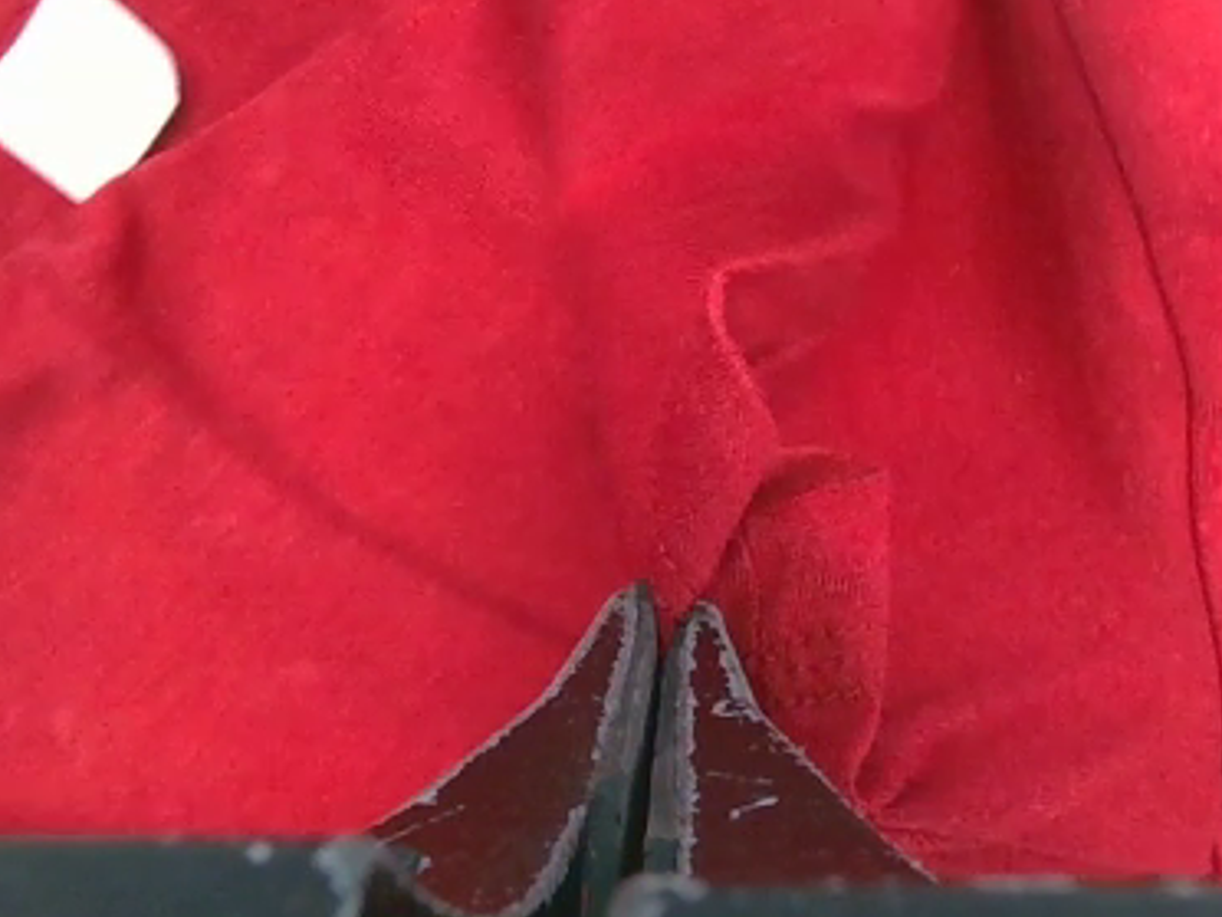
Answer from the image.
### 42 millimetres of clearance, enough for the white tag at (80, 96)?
yep

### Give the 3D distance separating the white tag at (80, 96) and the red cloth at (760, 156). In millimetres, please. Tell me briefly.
It comes to 103 millimetres.

